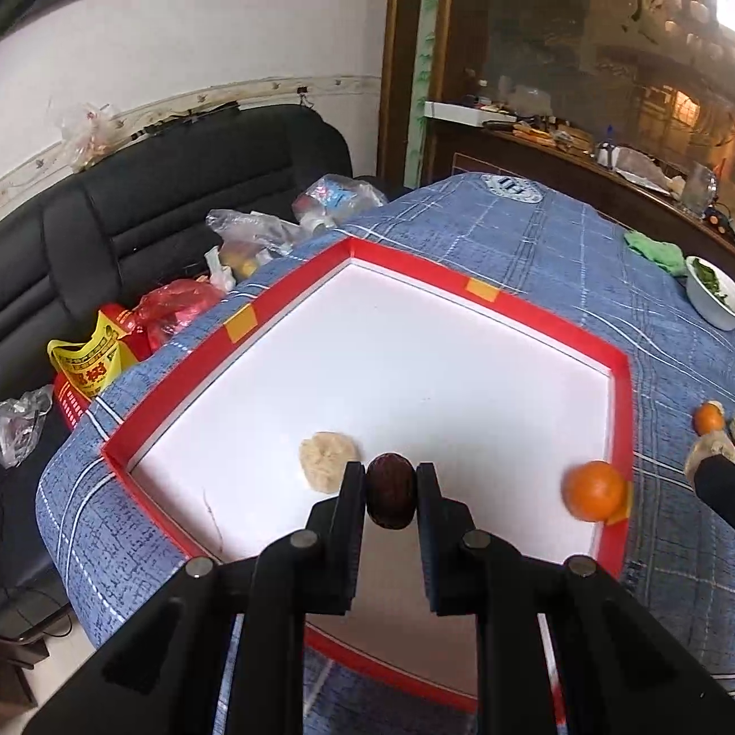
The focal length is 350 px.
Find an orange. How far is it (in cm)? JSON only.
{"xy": [595, 489], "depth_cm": 15.2}
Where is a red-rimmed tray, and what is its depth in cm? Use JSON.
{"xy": [623, 396], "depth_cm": 21.3}
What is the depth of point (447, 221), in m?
0.41
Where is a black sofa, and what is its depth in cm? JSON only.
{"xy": [111, 227], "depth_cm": 62.2}
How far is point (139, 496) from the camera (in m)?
0.13
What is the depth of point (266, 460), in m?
0.17
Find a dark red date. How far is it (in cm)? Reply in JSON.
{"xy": [389, 492], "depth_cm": 11.0}
